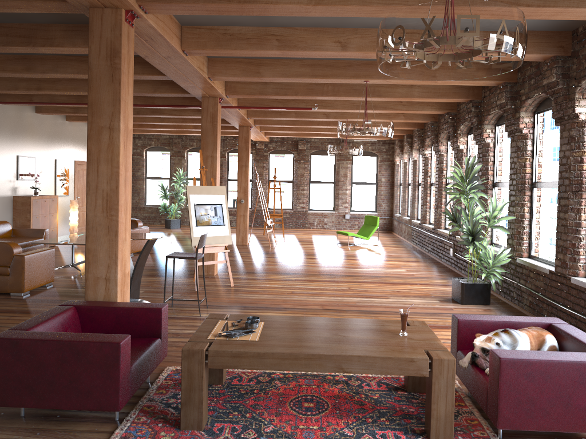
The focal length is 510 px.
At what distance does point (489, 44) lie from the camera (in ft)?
8.13

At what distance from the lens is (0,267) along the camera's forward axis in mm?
6917

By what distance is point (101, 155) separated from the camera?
170 inches

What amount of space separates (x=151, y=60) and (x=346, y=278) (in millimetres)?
4904

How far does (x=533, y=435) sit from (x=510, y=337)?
631 mm

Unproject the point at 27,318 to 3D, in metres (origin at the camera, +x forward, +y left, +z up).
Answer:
(5.86, 3.07, -1.41)

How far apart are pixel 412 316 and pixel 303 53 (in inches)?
137

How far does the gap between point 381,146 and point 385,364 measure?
15.0 m

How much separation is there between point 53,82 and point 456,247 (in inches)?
315

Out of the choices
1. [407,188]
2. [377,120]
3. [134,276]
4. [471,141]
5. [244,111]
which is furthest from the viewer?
[407,188]

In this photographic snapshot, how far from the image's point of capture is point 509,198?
732 centimetres

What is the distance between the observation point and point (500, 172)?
8.23 meters

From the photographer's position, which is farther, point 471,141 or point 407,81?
point 471,141

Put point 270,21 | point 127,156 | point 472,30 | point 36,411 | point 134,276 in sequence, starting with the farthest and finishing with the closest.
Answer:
1. point 134,276
2. point 270,21
3. point 127,156
4. point 36,411
5. point 472,30

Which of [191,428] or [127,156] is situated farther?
[127,156]

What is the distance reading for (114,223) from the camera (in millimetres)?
4327

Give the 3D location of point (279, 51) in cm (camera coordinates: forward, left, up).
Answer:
(571, 15, 164)

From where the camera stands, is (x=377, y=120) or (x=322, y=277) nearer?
(x=377, y=120)

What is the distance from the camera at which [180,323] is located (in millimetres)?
5808

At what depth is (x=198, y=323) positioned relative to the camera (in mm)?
5803

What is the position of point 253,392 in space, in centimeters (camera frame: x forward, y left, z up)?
(388, 30, -151)

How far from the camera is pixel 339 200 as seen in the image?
17.9m

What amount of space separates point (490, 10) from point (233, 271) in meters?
7.48
